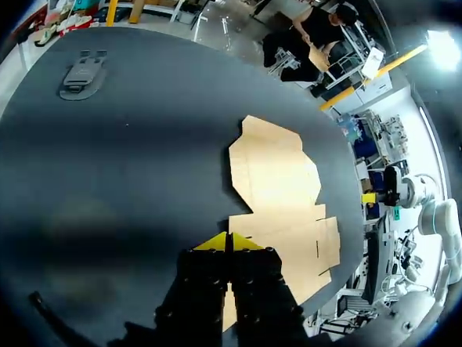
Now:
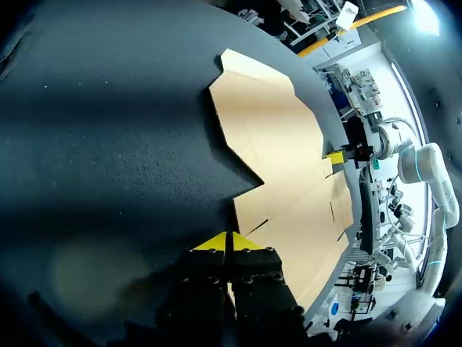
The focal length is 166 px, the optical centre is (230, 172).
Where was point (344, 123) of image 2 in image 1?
[370, 171]
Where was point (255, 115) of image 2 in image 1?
[258, 167]
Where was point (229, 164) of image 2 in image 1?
[232, 197]
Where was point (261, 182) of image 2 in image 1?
[251, 212]
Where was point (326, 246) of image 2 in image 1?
[305, 275]
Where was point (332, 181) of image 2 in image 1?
[323, 224]
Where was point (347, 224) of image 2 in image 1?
[332, 263]
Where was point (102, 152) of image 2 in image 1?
[162, 175]
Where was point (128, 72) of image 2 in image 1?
[180, 129]
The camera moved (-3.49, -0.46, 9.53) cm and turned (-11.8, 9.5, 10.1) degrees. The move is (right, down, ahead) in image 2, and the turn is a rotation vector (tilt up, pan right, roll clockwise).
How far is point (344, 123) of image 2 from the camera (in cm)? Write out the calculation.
Same point in image 1: (370, 171)
Lens distortion: too large to triangulate
Depth ~ 331.9 cm
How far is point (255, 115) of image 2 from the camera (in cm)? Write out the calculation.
Same point in image 1: (258, 167)
Lens distortion: small
Corrected for the turn = (258, 167) rotated by (11.8, -9.5, -10.1) degrees = (226, 130)
Parallax in x = 226 - 255 = -29 px
Pixels from centre = 226 - 230 = -4 px
Depth = (focal length * move right - pixels from centre * move ahead) / parallax = (166 * (-3.49) - (-4) * 9.53) / (-29) = (-579.34 - (-38.12)) / (-29) = -541.22 / (-29) = 18.7 cm
